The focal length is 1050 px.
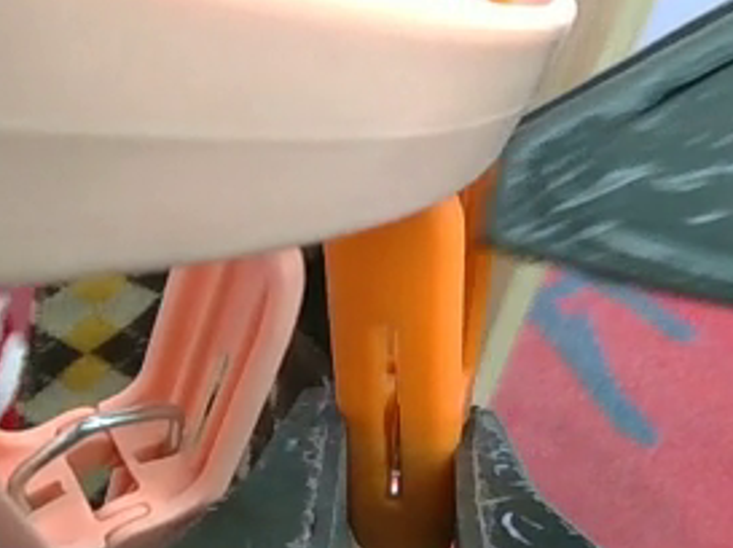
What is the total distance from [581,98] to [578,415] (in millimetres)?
356

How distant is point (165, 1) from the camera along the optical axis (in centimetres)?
6.6

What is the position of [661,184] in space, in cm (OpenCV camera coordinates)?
(3.2, -1.0, 11.2)

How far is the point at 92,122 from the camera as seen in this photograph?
0.069 metres

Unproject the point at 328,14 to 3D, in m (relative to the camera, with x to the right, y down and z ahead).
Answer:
(-0.003, -0.019, 0.077)

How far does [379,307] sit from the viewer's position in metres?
0.117

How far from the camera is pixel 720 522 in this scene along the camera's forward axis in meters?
0.445

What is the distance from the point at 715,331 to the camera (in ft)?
1.824

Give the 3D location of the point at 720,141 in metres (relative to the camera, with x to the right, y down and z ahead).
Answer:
(0.038, -0.014, 0.112)

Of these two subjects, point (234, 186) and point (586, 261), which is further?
point (586, 261)

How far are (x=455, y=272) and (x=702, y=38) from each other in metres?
0.036

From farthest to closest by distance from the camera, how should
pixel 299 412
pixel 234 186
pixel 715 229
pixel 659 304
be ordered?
1. pixel 659 304
2. pixel 299 412
3. pixel 715 229
4. pixel 234 186

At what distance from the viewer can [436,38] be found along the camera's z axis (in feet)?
0.289

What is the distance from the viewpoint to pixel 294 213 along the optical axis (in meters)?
0.090

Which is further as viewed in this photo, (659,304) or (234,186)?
(659,304)

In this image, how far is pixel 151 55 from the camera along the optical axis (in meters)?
0.068

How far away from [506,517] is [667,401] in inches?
15.86

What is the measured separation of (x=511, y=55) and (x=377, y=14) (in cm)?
2.4

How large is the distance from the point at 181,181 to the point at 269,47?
0.47 inches

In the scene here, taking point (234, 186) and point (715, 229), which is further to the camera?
point (715, 229)

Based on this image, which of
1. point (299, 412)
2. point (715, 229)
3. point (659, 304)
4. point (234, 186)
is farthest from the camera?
point (659, 304)

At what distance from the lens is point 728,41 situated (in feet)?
0.359
